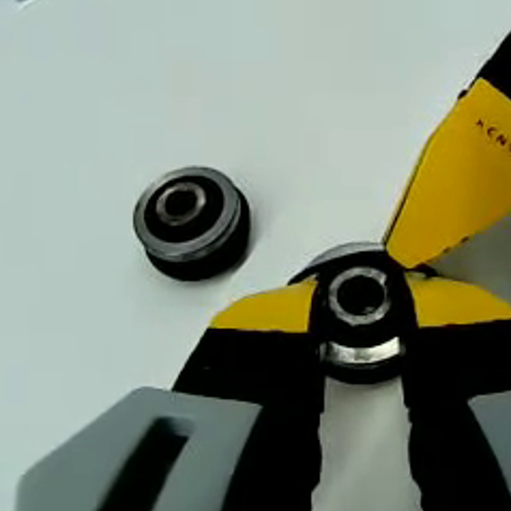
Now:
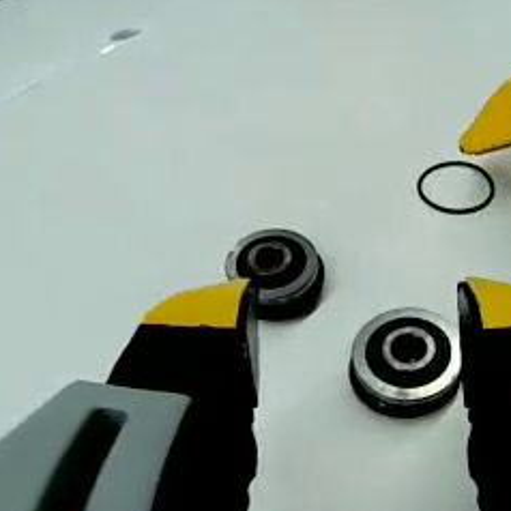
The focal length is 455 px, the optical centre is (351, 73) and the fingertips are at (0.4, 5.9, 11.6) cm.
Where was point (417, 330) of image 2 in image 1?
[369, 269]
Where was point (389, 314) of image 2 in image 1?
[329, 253]
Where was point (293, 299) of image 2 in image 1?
[213, 250]
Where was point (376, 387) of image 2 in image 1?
[330, 350]
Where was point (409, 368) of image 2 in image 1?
[363, 321]
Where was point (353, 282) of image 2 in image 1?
[286, 217]
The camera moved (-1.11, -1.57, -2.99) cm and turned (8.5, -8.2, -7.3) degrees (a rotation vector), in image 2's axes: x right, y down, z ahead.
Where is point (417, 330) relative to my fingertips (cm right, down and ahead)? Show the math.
Match in image 1: (369, 269)
Lens distortion: too large to triangulate
Estimated depth ≈ 14.8 cm
Right of the camera ≈ 2.5 cm
Down from the camera ≈ 9.5 cm
Offset = (right, down, depth) - fingertips = (2.5, 9.5, 14.8) - (0.4, 5.9, 11.6) = (2.1, 3.6, 3.2) cm
Between the fingers? no
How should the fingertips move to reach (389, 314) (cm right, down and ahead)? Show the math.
Match in image 1: (329, 253)
Lens distortion: too large to triangulate
Estimated depth ≈ 15.6 cm
Right of the camera ≈ 1.5 cm
Down from the camera ≈ 9.2 cm
Offset = (right, down, depth) - fingertips = (1.5, 9.2, 15.6) - (0.4, 5.9, 11.6) = (1.1, 3.3, 4.0) cm
Between the fingers? no
